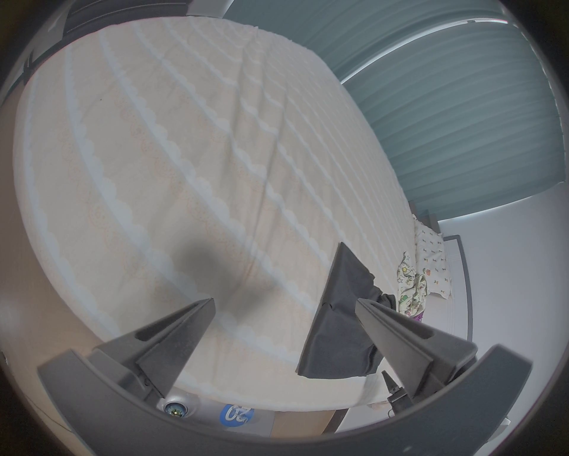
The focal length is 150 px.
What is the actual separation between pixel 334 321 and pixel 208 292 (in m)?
0.187

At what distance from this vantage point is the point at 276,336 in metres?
0.162

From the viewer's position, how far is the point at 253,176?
18.9 centimetres

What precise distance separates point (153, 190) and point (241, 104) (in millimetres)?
188

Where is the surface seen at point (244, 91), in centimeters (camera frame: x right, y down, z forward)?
(-6.8, -23.5, 20.6)

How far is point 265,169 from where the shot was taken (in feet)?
0.669

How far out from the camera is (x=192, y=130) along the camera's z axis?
0.484 ft

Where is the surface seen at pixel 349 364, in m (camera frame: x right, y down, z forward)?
(0.128, 0.264, 0.222)

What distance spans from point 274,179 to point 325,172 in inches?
5.81

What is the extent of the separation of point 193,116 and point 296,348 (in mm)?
329

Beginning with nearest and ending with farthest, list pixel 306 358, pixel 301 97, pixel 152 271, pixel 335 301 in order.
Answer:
1. pixel 152 271
2. pixel 306 358
3. pixel 335 301
4. pixel 301 97

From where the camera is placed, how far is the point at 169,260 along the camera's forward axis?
0.115m

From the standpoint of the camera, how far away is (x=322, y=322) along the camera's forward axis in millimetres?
199

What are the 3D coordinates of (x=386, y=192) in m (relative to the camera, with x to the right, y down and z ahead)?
(0.493, -0.172, 0.644)

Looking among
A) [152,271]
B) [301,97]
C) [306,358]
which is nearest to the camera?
[152,271]

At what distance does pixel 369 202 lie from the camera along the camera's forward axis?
0.444 m

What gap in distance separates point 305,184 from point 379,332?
231mm

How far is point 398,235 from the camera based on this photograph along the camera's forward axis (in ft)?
2.107

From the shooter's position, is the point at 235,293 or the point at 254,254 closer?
the point at 235,293

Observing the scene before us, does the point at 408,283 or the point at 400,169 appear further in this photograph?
the point at 400,169

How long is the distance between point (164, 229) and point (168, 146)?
0.091 m

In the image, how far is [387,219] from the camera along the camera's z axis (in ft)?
1.835

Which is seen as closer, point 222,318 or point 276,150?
point 222,318
